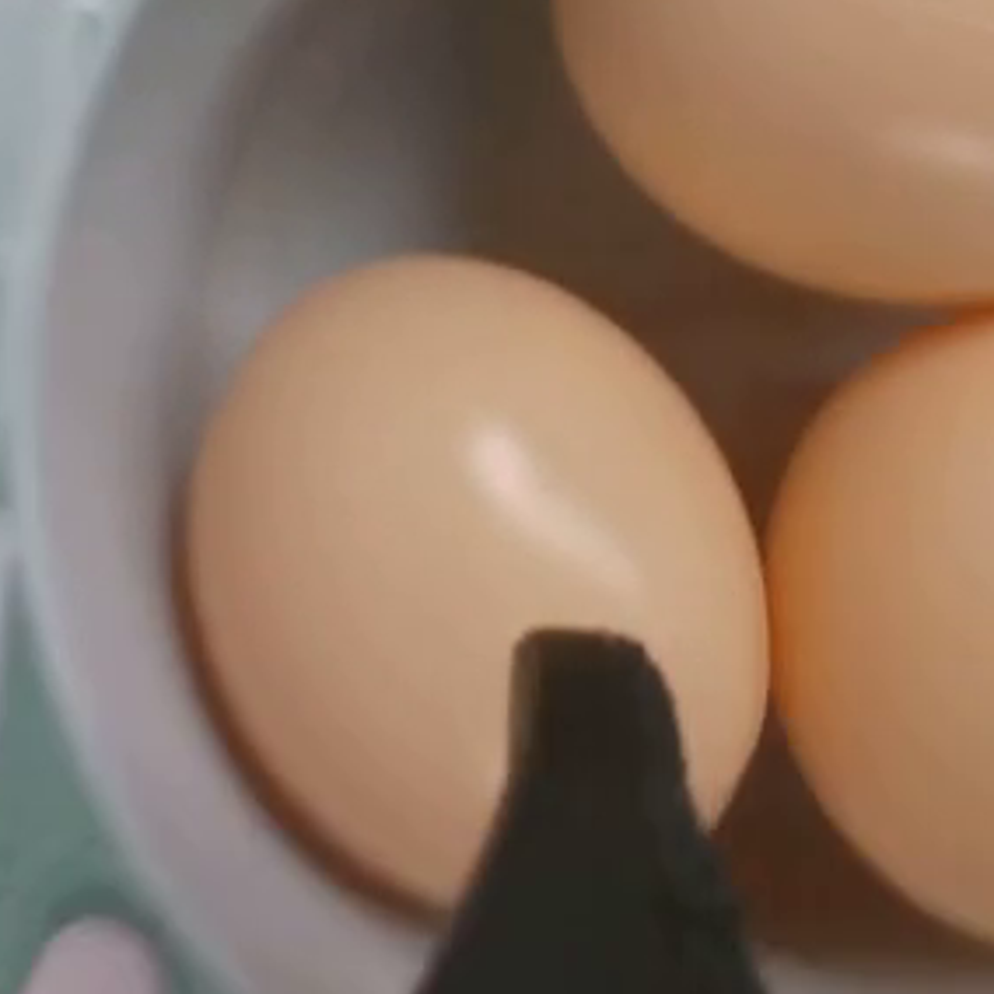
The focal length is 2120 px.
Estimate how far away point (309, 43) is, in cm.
16.5
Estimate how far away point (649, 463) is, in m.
0.157
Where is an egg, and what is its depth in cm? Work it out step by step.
Pixel: (446, 467)
Endpoints: (200, 656), (731, 479)
Span in the image = sqrt((731 - 200)^2 + (656 - 479)^2) = 560 px
True span: about 4.3 cm
Depth = focal length * true span / span in the image = 2120 * 4.3 / 560 = 16.3 cm
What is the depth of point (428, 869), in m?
0.160
